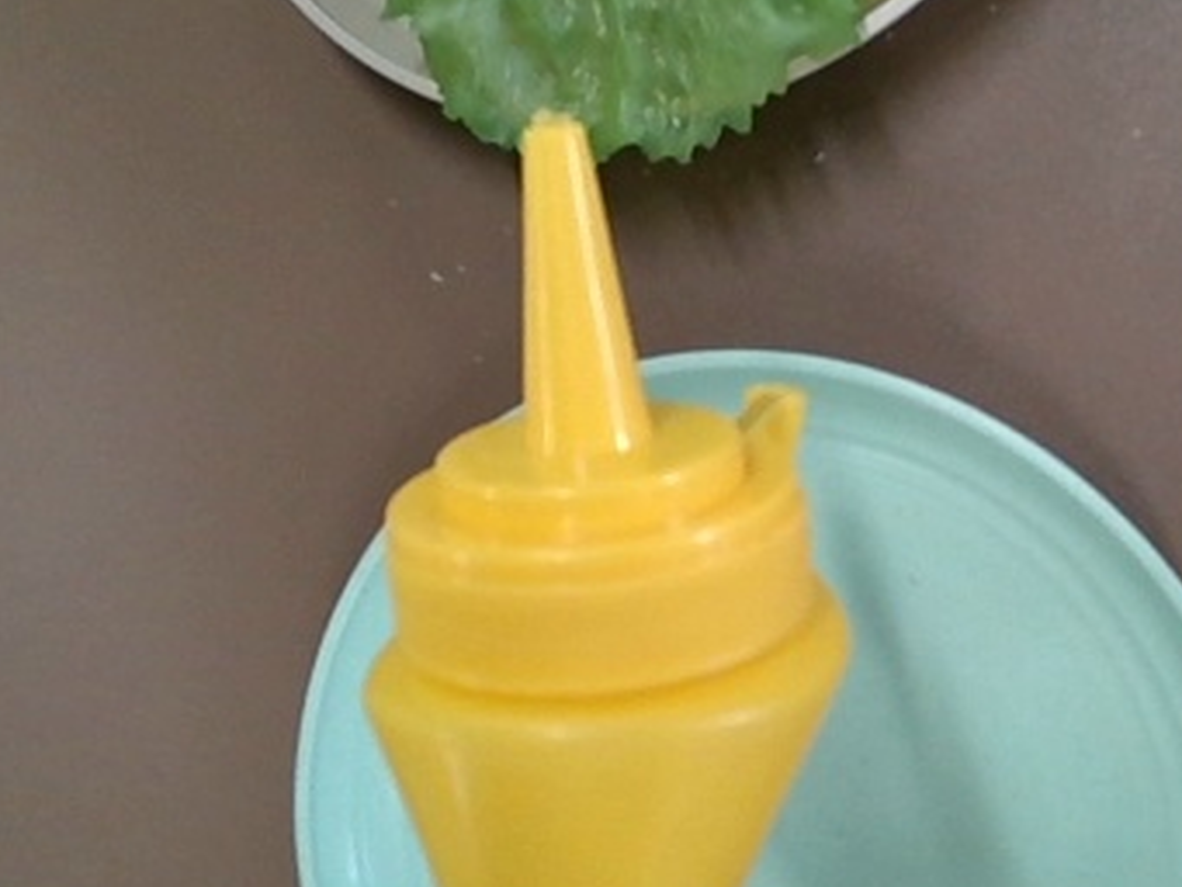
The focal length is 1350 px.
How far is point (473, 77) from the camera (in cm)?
24.8
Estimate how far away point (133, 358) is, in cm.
32.4
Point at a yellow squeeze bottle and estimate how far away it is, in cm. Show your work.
Location: (608, 677)
Endpoints: (378, 663), (785, 788)
Span in pixels = √((785 − 378)² + (788 − 663)²) = 426 px
True span ≈ 3.8 cm
Distance from the camera = focal length × true span / span in pixels = 1350 × 3.8 / 426 = 12.0 cm
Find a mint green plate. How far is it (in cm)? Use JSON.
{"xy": [1024, 885], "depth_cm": 25.9}
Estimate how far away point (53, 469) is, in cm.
33.5
